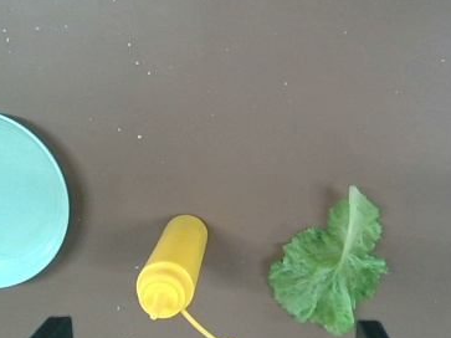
If the arm reached for the image centre instead of the lettuce at column 328, row 271, which way would it be off from the lettuce at column 328, row 271, left or right? -> left
To drag a cursor across this photo from the lettuce at column 328, row 271 to the bottle at column 168, row 277, which way would you move the mouse, right or left? -> left
